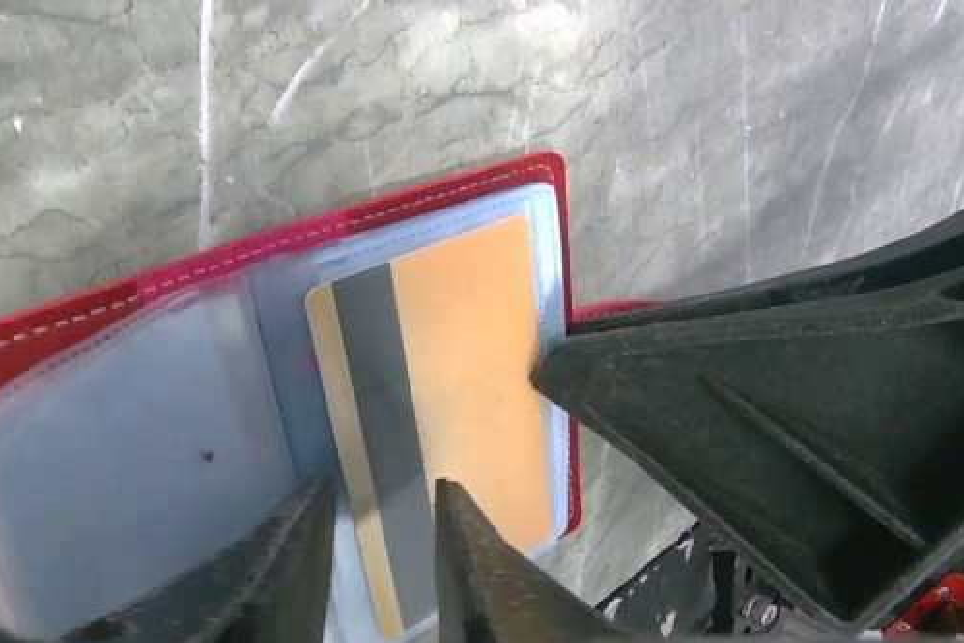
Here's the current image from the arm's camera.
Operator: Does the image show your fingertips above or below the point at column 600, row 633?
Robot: Above.
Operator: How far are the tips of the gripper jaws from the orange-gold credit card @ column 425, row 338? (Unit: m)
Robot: 0.032 m.
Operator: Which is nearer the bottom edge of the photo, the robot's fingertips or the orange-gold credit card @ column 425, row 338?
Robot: The robot's fingertips.
